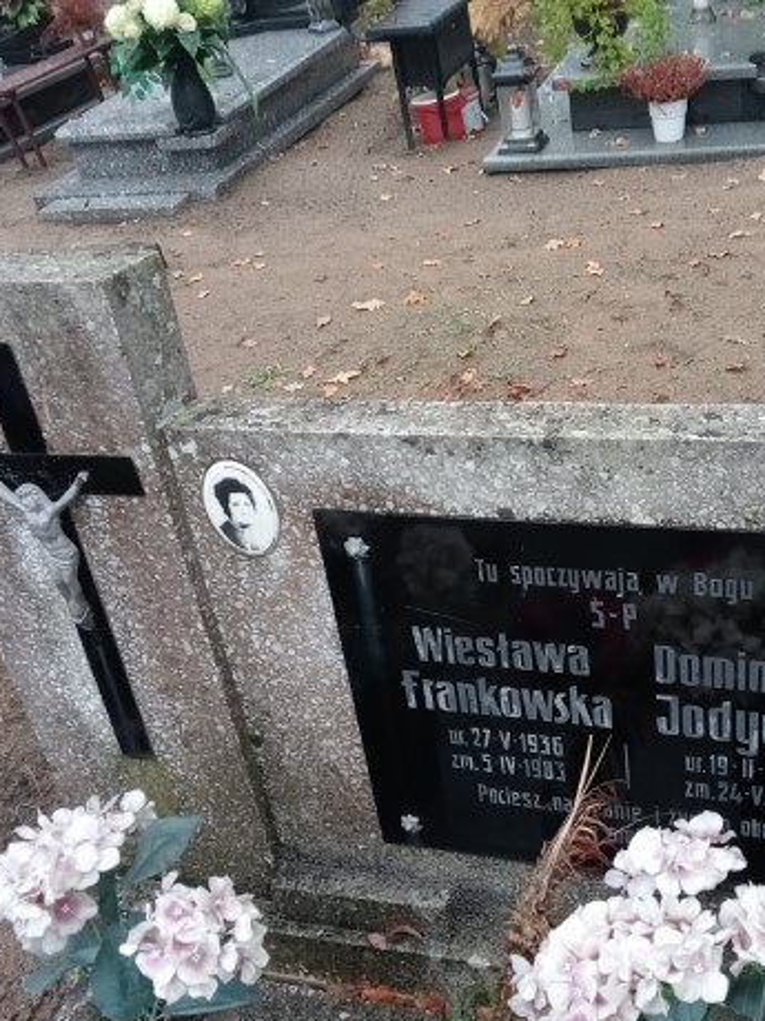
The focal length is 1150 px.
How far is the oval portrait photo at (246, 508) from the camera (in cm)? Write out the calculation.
Edge pixels: (212, 464), (269, 552)
Real size ≈ 11.3 cm
Size in the image = √((269 − 212)² + (552 − 464)²) = 105 px
Distance = focal length × real size ÷ size in the image = 1150 × 11.3 ÷ 105 = 123.8 cm
